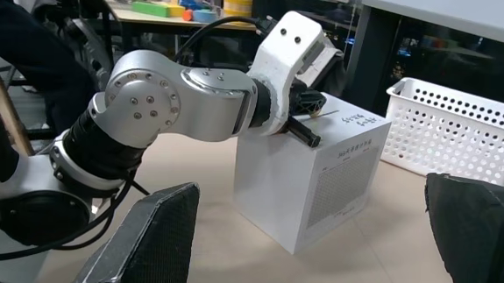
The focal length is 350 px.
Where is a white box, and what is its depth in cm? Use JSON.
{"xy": [296, 191], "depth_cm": 36.4}
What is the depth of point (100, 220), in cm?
31.0
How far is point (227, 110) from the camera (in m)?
0.277
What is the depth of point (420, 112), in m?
0.562
